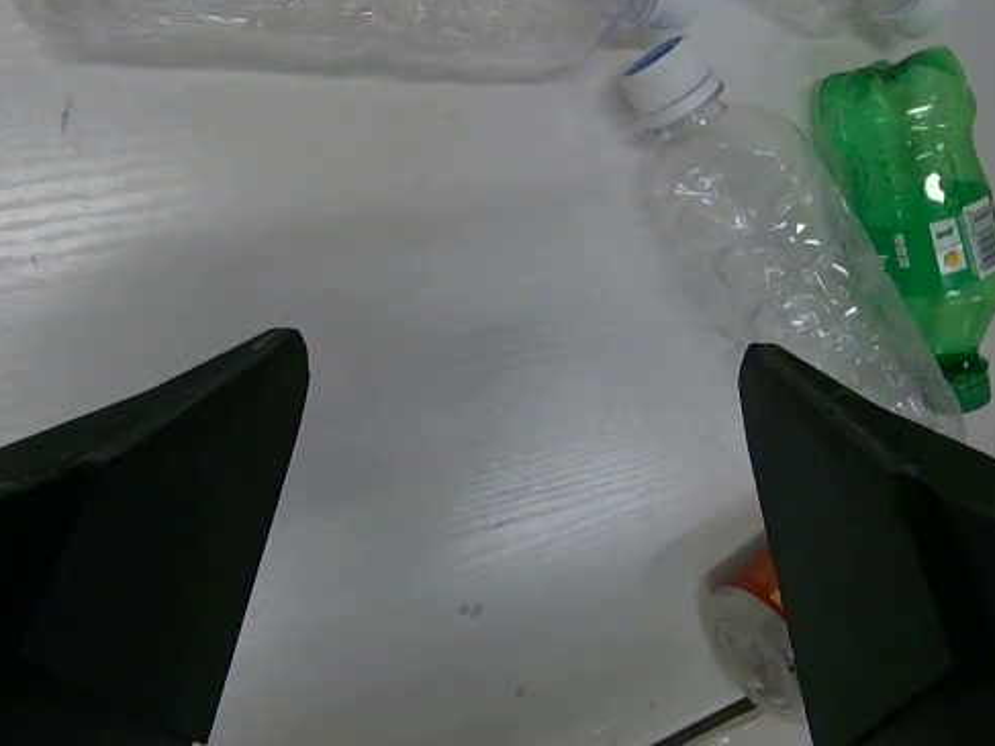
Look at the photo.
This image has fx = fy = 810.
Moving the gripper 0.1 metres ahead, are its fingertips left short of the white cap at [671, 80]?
Yes.

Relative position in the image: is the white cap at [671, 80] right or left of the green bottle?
Left.

